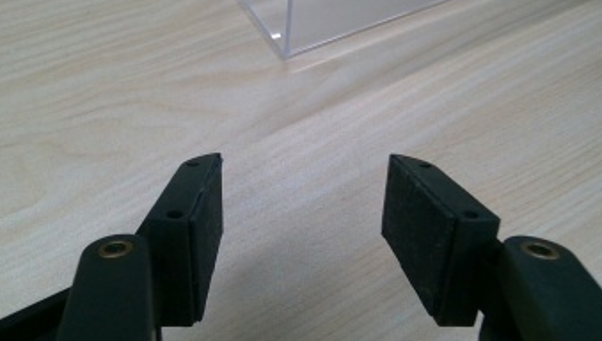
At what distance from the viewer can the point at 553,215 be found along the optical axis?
0.143 meters

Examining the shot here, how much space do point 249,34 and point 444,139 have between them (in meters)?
0.097

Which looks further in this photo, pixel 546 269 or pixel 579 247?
pixel 579 247

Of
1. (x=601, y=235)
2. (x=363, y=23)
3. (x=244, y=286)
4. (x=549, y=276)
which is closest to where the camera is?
(x=549, y=276)

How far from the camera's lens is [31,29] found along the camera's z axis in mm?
169

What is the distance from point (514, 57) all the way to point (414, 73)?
50 millimetres

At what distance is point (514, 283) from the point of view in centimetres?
6.6

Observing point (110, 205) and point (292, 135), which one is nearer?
point (110, 205)

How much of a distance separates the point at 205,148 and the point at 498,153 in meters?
0.114

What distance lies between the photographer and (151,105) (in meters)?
0.153

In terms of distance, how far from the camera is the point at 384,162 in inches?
5.85

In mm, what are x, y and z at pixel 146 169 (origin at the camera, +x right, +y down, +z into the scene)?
(-57, 0, 138)

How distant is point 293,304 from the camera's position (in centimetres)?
11.8

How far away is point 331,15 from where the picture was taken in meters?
0.163

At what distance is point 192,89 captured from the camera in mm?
159

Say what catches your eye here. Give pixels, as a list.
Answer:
- clear plastic stand (347,4)

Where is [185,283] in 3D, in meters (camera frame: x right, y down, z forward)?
(-0.023, 0.022, 0.073)

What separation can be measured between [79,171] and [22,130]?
1.24 inches
